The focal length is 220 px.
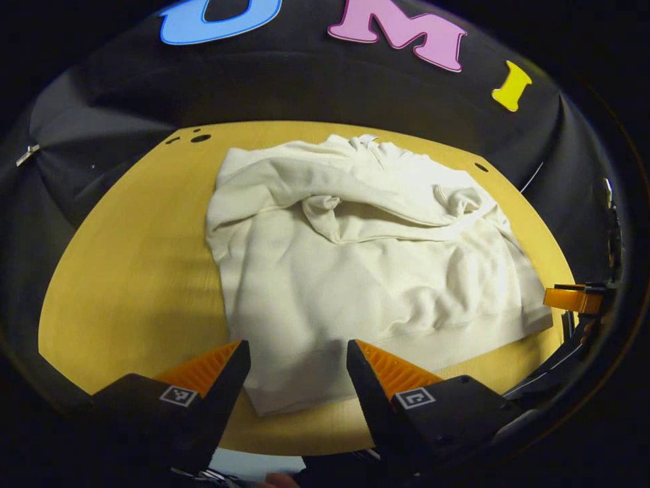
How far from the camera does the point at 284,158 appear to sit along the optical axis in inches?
9.12

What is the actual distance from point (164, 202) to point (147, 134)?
18.85 inches

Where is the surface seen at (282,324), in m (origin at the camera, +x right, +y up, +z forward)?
(-0.033, -0.072, 0.157)

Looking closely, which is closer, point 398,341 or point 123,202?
point 398,341

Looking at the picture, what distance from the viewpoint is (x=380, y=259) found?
21.2cm

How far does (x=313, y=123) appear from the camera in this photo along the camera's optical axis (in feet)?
1.78

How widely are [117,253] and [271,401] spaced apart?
268 mm

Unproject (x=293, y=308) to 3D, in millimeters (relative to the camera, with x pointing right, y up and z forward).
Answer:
(-25, -60, 167)

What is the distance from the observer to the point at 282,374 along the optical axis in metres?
0.13

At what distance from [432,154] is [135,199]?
2.309ft

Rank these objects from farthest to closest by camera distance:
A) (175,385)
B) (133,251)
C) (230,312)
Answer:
(133,251)
(230,312)
(175,385)

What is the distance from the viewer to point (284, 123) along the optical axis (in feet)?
1.73

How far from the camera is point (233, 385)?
8.6 cm

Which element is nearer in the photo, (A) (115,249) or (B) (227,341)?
(B) (227,341)

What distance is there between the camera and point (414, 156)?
0.42m

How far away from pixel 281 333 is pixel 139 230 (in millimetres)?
249

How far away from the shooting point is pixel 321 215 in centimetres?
22.7
